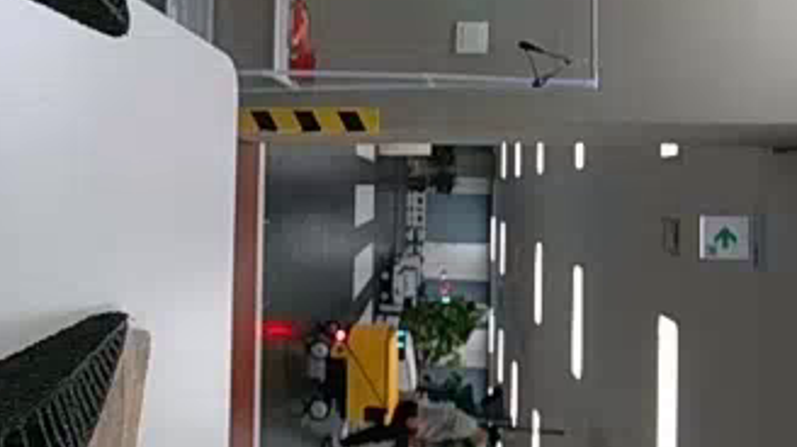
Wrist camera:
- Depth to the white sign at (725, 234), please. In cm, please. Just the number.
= 273.6
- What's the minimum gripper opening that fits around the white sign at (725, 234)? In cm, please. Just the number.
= 23.7
